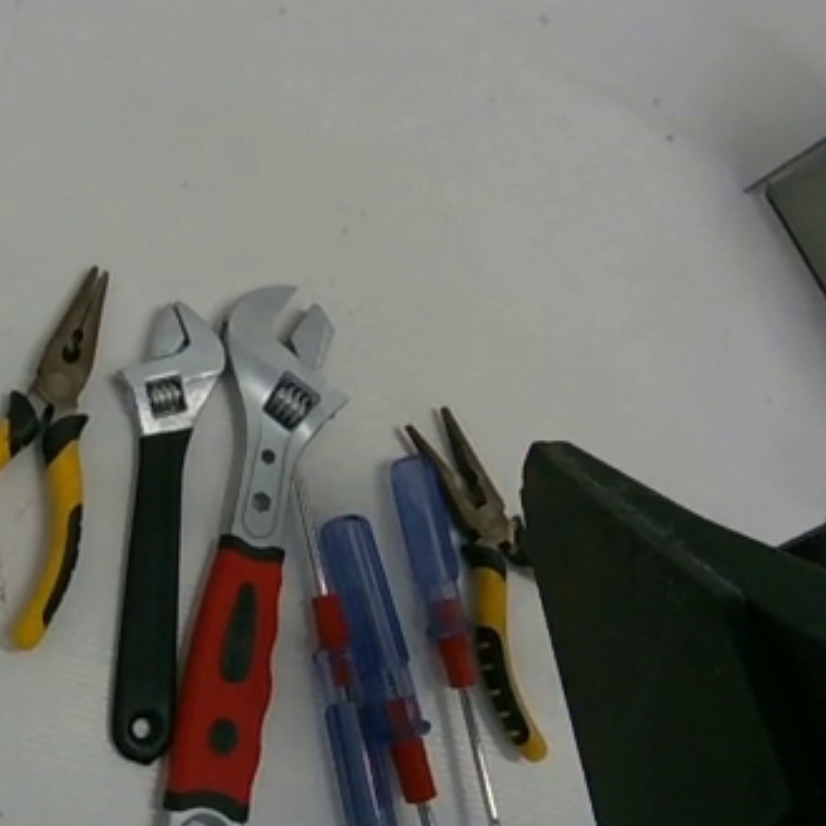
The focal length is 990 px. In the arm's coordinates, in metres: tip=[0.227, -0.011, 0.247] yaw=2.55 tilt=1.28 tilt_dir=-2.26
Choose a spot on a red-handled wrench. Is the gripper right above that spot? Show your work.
Red-handled wrench: at (290, 401)
Going straight down, the gripper lands at: (42, 629)
Gap right in the image ~ 0.102 m
Gap up in the image ~ 0.103 m
Image right, in the arm's axes = (cos(yaw), sin(yaw)) = (cos(2.55), sin(2.55)) = (-0.830, 0.558)
Image up, in the arm's axes = (-sin(yaw), cos(yaw)) = (-0.558, -0.830)
Move = gap right * image right + gap up * image up = 0.102 * (-0.830, 0.558) + 0.103 * (-0.558, -0.830) = (-0.142, -0.029) m
Goal = tip + move = (0.227, -0.011) + (-0.142, -0.029) = (0.085, -0.040) m
Length of the move = sqrt((-0.142)**2 + (-0.029)**2) = 0.145 m
Lined up (within 0.02 m)? 0.145 >= 0.02, so no
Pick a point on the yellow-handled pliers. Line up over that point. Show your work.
Yellow-handled pliers: at (44, 414)
Going straight down, the gripper lands at: (42, 629)
Gap right in the image ~ -0.006 m
Gap up in the image ~ 0.086 m
Image right, in the arm's axes = (cos(yaw), sin(yaw)) = (cos(2.55), sin(2.55)) = (-0.830, 0.558)
Image up, in the arm's axes = (-sin(yaw), cos(yaw)) = (-0.558, -0.830)
Move = gap right * image right + gap up * image up = -0.006 * (-0.830, 0.558) + 0.086 * (-0.558, -0.830) = (-0.043, -0.075) m
Goal = tip + move = (0.227, -0.011) + (-0.043, -0.075) = (0.184, -0.086) m
Length of the move = sqrt((-0.043)**2 + (-0.075)**2) = 0.086 m
Lined up already (within 0.02 m)? 0.086 >= 0.02, so no
